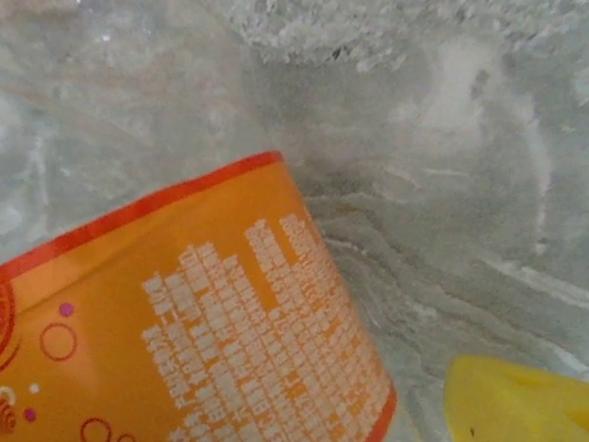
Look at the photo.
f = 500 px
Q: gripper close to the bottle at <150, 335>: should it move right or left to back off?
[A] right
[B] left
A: A
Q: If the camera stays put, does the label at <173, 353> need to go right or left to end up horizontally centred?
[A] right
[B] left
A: A
